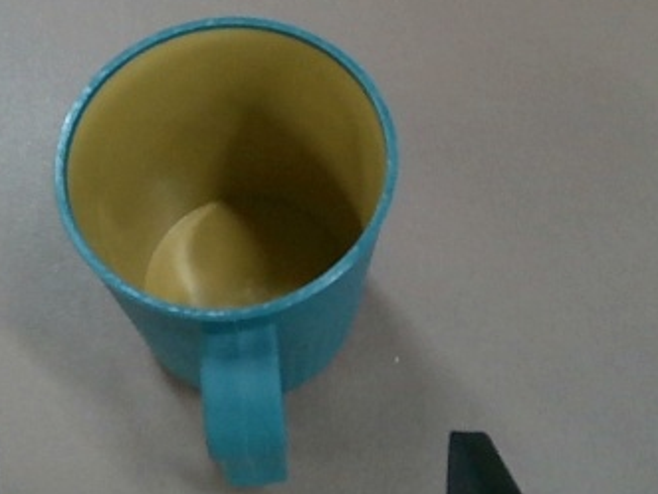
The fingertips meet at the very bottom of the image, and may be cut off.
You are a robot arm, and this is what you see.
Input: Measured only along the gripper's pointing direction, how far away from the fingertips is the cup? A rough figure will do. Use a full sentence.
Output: Along the gripper's pointing direction, the cup lies ahead of the fingertips by 0.10 m.
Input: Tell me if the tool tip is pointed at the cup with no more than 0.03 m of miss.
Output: No
